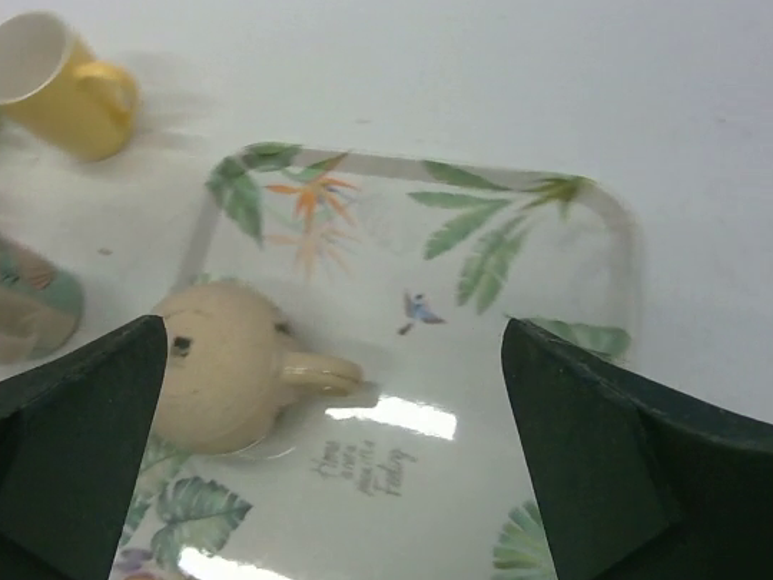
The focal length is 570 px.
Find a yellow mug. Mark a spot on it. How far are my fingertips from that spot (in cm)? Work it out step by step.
Where the fingertips would meet: at (333, 329), depth ≈ 14.9 cm
Yellow mug: at (35, 68), depth ≈ 43.2 cm
Forward = object depth − fingertip depth = 43.2 − 14.9 = 28.3 cm
Right of the fingertips ≈ -23.7 cm
Down from the fingertips ≈ -16.6 cm
Distance = √(forward² + right² + down²) = √(28.3² + (-23.7)² + (-16.6)²) = 40.5 cm
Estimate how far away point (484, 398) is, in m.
0.353
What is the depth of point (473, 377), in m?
0.358
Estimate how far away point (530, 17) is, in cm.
44.9
